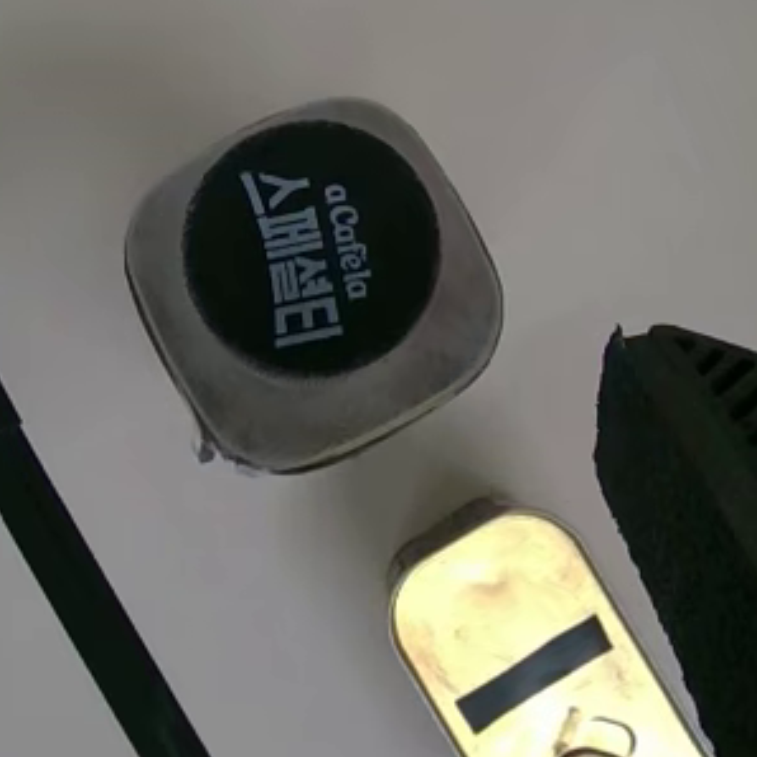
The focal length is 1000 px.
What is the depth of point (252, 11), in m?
0.32
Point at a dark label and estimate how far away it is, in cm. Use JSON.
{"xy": [313, 237], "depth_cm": 14.8}
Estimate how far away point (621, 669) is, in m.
0.26
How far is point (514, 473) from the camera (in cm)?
30.8
